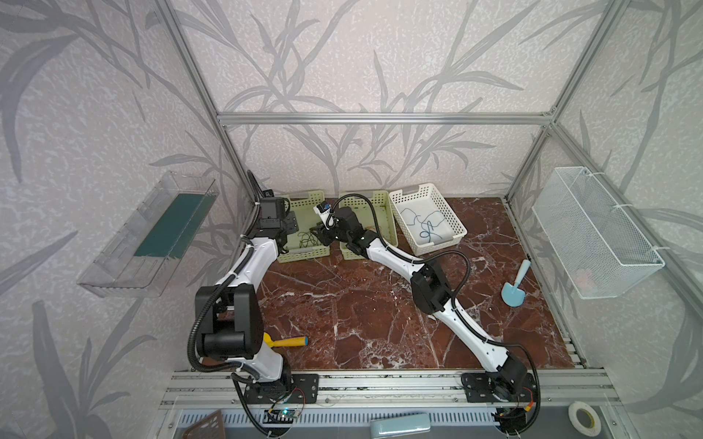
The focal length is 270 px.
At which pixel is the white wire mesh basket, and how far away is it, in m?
(602, 249), 0.641 m
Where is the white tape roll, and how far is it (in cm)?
(576, 405), 71.8 cm
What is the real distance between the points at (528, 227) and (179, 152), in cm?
132.5
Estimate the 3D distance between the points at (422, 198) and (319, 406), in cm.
85.3
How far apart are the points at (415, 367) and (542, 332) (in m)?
0.426
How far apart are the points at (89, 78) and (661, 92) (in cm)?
125.7
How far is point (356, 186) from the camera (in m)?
1.237
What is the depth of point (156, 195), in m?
0.721
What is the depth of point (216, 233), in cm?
100.7
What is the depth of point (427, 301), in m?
0.683
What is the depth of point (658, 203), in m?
0.644
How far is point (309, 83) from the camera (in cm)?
89.3
